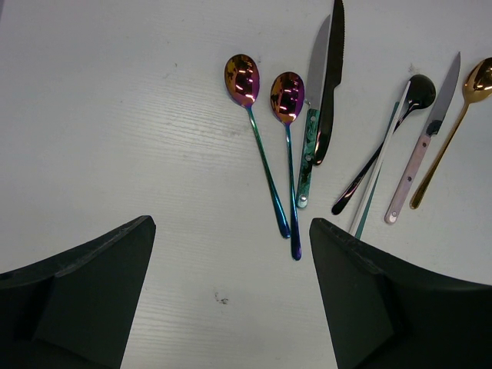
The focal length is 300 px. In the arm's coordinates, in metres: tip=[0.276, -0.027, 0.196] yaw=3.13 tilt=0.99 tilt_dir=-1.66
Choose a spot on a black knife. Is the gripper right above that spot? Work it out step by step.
Black knife: pixel (334, 69)
Where the gripper would land: (218, 222)
Offset right in the image ≈ 0.133 m
Offset up in the image ≈ 0.179 m
Image right, in the arm's axes = (cos(yaw), sin(yaw)) = (cos(3.13), sin(3.13)) = (-1.000, 0.012)
Image up, in the arm's axes = (-sin(yaw), cos(yaw)) = (-0.012, -1.000)
Move = offset right × image right + offset up × image up = 0.133 × (-1.000, 0.012) + 0.179 × (-0.012, -1.000) = (-0.135, -0.177) m
Goal = tip + move = (0.276, -0.027) + (-0.135, -0.177) = (0.141, -0.204) m
Distance to move = √((-0.135)² + (-0.177)²) = 0.223 m
Lined up (within 0.02 m)? 0.223 ≥ 0.02, so no
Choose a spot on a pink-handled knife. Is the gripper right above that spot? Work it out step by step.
Pink-handled knife: pixel (415, 165)
Where the gripper would land: (218, 222)
Offset right in the image ≈ 0.231 m
Offset up in the image ≈ 0.067 m
Image right, in the arm's axes = (cos(yaw), sin(yaw)) = (cos(3.13), sin(3.13)) = (-1.000, 0.012)
Image up, in the arm's axes = (-sin(yaw), cos(yaw)) = (-0.012, -1.000)
Move = offset right × image right + offset up × image up = 0.231 × (-1.000, 0.012) + 0.067 × (-0.012, -1.000) = (-0.232, -0.064) m
Goal = tip + move = (0.276, -0.027) + (-0.232, -0.064) = (0.044, -0.091) m
Distance to move = √((-0.232)² + (-0.064)²) = 0.241 m
Lined up (within 0.02 m)? 0.241 ≥ 0.02, so no
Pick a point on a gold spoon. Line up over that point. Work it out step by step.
Gold spoon: pixel (477, 81)
Where the gripper would land: (218, 222)
Offset right in the image ≈ 0.307 m
Offset up in the image ≈ 0.170 m
Image right, in the arm's axes = (cos(yaw), sin(yaw)) = (cos(3.13), sin(3.13)) = (-1.000, 0.012)
Image up, in the arm's axes = (-sin(yaw), cos(yaw)) = (-0.012, -1.000)
Move = offset right × image right + offset up × image up = 0.307 × (-1.000, 0.012) + 0.170 × (-0.012, -1.000) = (-0.309, -0.166) m
Goal = tip + move = (0.276, -0.027) + (-0.309, -0.166) = (-0.033, -0.193) m
Distance to move = √((-0.309)² + (-0.166)²) = 0.351 m
Lined up before the move (within 0.02 m)? 0.351 ≥ 0.02, so no
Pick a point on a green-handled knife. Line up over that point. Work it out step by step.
Green-handled knife: pixel (317, 73)
Where the gripper would land: (218, 222)
Offset right in the image ≈ 0.113 m
Offset up in the image ≈ 0.173 m
Image right, in the arm's axes = (cos(yaw), sin(yaw)) = (cos(3.13), sin(3.13)) = (-1.000, 0.012)
Image up, in the arm's axes = (-sin(yaw), cos(yaw)) = (-0.012, -1.000)
Move = offset right × image right + offset up × image up = 0.113 × (-1.000, 0.012) + 0.173 × (-0.012, -1.000) = (-0.115, -0.172) m
Goal = tip + move = (0.276, -0.027) + (-0.115, -0.172) = (0.161, -0.199) m
Distance to move = √((-0.115)² + (-0.172)²) = 0.207 m
Lined up before the move (within 0.02 m)? 0.207 ≥ 0.02, so no
